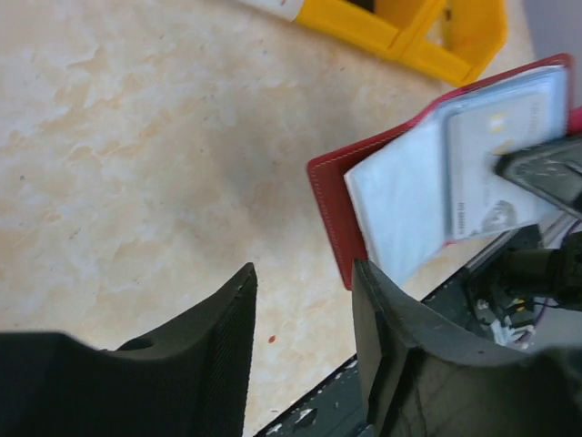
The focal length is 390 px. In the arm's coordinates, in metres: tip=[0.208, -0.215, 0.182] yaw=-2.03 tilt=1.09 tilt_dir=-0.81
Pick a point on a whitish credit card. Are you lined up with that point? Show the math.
Whitish credit card: pixel (503, 127)
Where the gripper would land if it went straight down: (179, 265)
Offset right in the image: about 0.121 m
Offset up in the image: about 0.078 m
Image right, in the arm's axes = (cos(yaw), sin(yaw)) = (cos(-2.03), sin(-2.03)) = (-0.443, -0.896)
Image up, in the arm's axes = (-sin(yaw), cos(yaw)) = (0.896, -0.443)
Move = offset right * image right + offset up * image up = 0.121 * (-0.443, -0.896) + 0.078 * (0.896, -0.443) = (0.016, -0.143) m
Goal = tip + move = (0.208, -0.215) + (0.016, -0.143) = (0.224, -0.358) m
Distance to move = sqrt(0.016^2 + (-0.143)^2) = 0.144 m
Lined up (within 0.02 m)? 0.144 >= 0.02, so no
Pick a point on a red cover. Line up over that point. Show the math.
Red cover: pixel (328, 166)
Where the gripper would land if it went straight down: (179, 265)
Offset right in the image: about 0.032 m
Offset up in the image: about 0.051 m
Image right, in the arm's axes = (cos(yaw), sin(yaw)) = (cos(-2.03), sin(-2.03)) = (-0.443, -0.896)
Image up, in the arm's axes = (-sin(yaw), cos(yaw)) = (0.896, -0.443)
Move = offset right * image right + offset up * image up = 0.032 * (-0.443, -0.896) + 0.051 * (0.896, -0.443) = (0.032, -0.051) m
Goal = tip + move = (0.208, -0.215) + (0.032, -0.051) = (0.240, -0.266) m
Distance to move = sqrt(0.032^2 + (-0.051)^2) = 0.060 m
Already lined up (within 0.02 m)? 0.060 >= 0.02, so no
